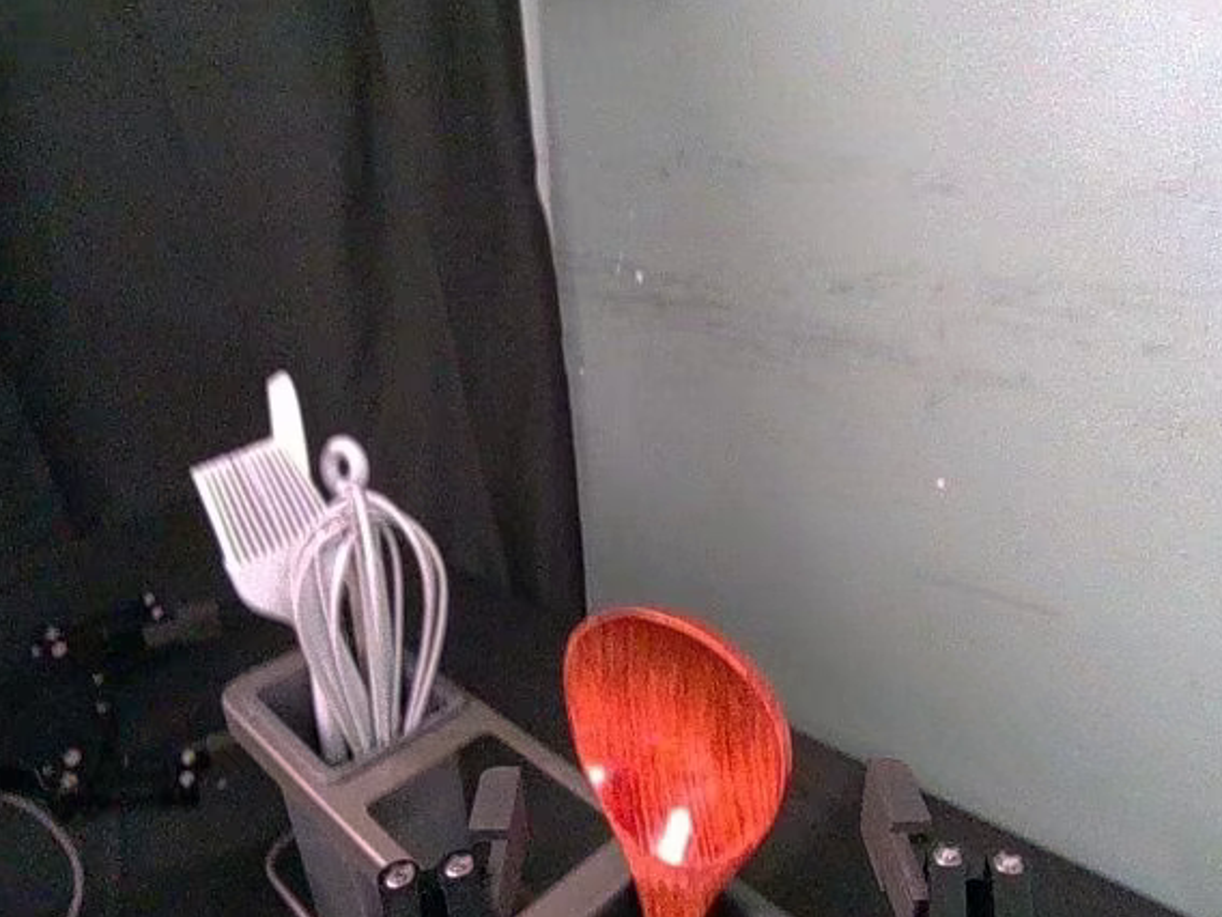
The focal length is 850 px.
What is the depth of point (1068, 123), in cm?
55.9
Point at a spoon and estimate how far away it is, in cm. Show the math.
Location: (676, 726)
Endpoints: (637, 610), (731, 878)
Apparent size = √((731 − 637)² + (878 − 610)²) = 284 px
Real size ≈ 6.9 cm
Distance from the camera = focal length × real size / apparent size = 850 × 6.9 / 284 = 20.7 cm
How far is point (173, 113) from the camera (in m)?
0.672
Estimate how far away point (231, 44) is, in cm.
68.0
